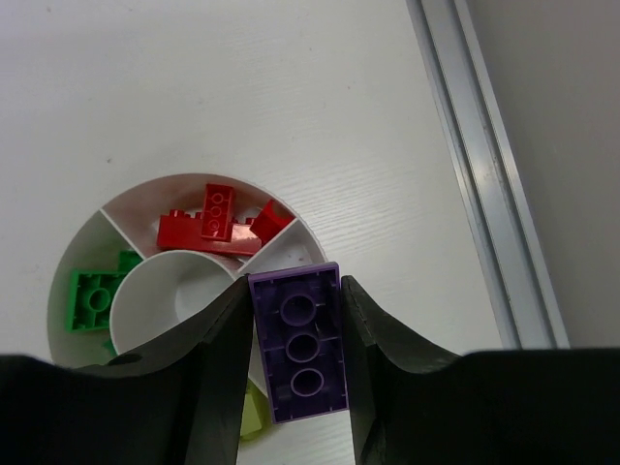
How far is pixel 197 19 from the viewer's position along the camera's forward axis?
0.310 meters

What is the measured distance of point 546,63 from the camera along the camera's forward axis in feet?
0.979

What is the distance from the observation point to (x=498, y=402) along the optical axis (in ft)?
0.105

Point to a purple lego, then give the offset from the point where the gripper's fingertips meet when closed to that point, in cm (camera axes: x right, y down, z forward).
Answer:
(297, 341), offset (0.0, 1.9, -1.0)

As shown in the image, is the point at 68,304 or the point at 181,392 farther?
the point at 68,304

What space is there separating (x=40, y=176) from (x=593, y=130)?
0.412m

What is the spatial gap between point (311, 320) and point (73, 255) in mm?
136

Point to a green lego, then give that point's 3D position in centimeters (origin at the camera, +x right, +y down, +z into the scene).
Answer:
(95, 295), at (-11.5, 3.2, 20.1)

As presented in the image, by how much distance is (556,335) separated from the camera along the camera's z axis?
0.309 metres

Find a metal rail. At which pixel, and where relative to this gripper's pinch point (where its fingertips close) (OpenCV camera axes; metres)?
(489, 165), offset (0.155, -0.078, 0.171)

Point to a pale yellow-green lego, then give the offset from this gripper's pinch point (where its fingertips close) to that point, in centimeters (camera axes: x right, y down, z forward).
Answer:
(254, 419), offset (-2.4, 7.4, 4.3)

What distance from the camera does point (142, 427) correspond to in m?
0.056

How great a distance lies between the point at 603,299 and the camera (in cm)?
29.6

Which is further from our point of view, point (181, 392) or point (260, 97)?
point (260, 97)

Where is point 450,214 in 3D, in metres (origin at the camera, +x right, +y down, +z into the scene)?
(0.111, -0.017, 0.306)

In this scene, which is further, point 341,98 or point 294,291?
point 341,98

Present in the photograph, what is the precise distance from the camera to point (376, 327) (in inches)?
3.62

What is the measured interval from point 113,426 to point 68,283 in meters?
0.178

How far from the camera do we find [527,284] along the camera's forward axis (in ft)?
1.023

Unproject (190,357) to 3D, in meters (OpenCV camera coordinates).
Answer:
(-0.023, 0.024, 0.074)

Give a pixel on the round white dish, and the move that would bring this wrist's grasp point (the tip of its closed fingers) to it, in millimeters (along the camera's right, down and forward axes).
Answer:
[80, 260], offset (-115, -6, 48)
